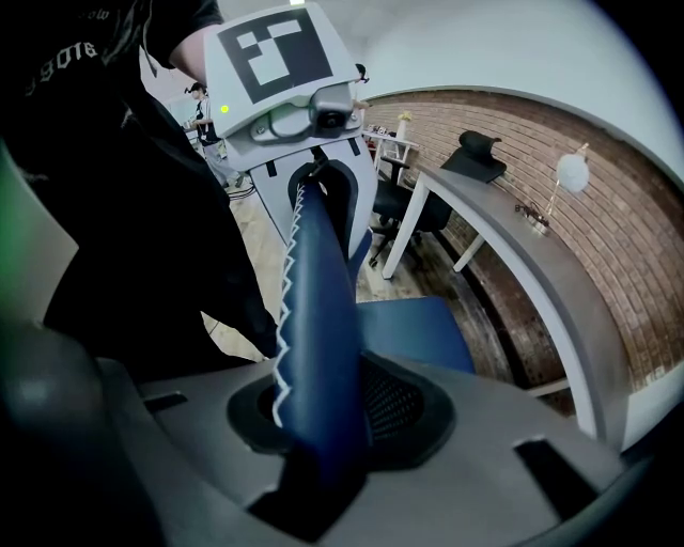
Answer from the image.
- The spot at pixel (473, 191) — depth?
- 437 mm
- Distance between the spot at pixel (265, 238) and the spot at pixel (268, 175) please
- 1314 mm
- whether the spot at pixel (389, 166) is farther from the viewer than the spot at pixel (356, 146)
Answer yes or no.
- yes
